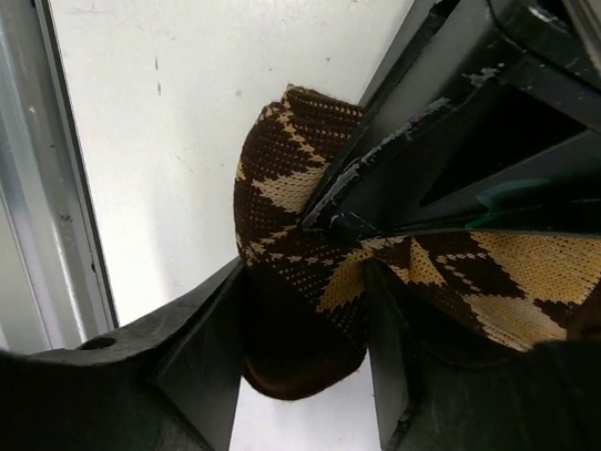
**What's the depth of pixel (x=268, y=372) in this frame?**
14.0 cm

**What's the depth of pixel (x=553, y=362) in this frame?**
3.2 cm

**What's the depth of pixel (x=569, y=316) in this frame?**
13.6 cm

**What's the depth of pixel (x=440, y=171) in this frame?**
10.0 cm

